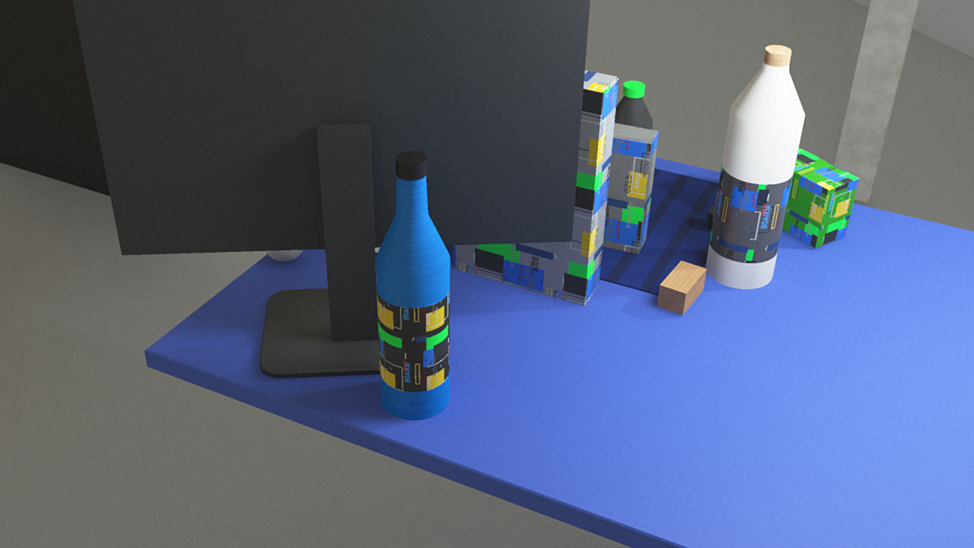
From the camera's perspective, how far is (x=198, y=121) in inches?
44.97

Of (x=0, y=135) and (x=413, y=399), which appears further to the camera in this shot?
(x=0, y=135)

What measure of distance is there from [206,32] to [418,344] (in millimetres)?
381

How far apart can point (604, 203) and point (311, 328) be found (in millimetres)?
388

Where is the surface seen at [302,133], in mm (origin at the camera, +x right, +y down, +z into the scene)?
(-197, -150, 1161)

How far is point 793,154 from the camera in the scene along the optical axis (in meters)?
1.322

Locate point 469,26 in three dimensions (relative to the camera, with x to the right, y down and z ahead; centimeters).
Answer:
(-1.8, -25.4, 111.2)

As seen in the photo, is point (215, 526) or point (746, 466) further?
point (215, 526)

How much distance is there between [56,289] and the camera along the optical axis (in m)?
2.951

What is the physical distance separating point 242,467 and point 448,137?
1432 millimetres

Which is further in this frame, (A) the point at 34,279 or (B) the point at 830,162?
(B) the point at 830,162

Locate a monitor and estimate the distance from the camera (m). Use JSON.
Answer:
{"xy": [328, 135], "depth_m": 1.136}

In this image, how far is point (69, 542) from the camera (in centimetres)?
220.3

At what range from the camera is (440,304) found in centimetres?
111.5

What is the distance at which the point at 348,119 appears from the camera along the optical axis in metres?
1.157

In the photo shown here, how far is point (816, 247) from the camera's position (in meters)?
1.496

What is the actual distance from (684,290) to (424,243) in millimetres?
409

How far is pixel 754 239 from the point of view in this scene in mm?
1372
